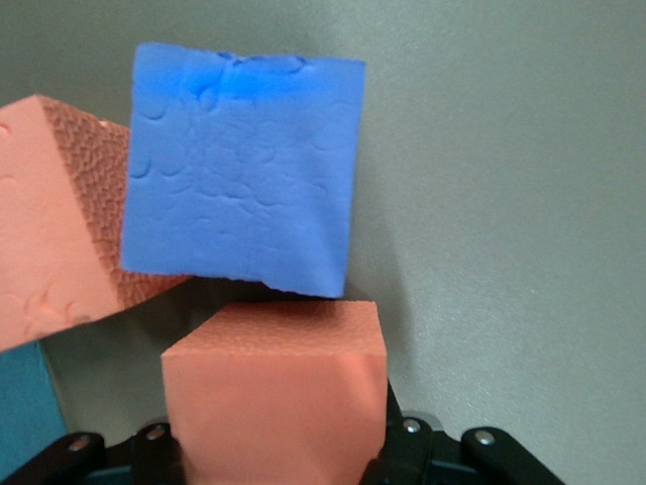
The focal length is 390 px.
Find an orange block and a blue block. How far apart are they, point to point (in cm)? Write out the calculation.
Orange block: pixel (277, 386), depth: about 10.0 cm
Blue block: pixel (240, 164), depth: about 10.3 cm
Gap in the image plane: about 5.8 cm
Depth gap = 10.3 - 10.0 = 0.3 cm
Total distance = sqrt(gap in the image plane^2 + depth gap^2) = sqrt(5.8^2 + 0.3^2) = 5.8 cm
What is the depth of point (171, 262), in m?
0.106
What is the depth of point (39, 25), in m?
0.154
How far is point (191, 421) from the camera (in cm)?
10.1
